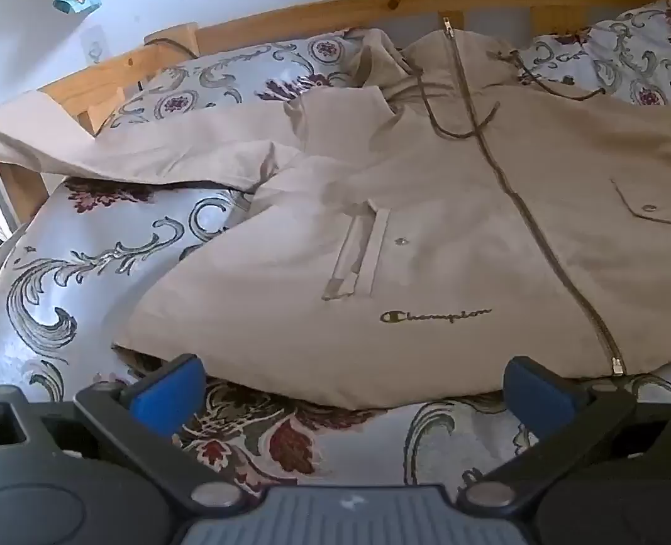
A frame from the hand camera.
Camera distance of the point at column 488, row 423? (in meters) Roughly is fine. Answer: About 0.24 meters
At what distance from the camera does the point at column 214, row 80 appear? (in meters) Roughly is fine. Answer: About 0.63 meters
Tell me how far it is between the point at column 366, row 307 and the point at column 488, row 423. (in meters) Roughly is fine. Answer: About 0.13 meters
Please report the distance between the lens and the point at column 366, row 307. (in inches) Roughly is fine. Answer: About 14 inches
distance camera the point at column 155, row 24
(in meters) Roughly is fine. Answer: About 0.85 meters
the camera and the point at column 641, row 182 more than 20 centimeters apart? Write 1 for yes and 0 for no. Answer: 1
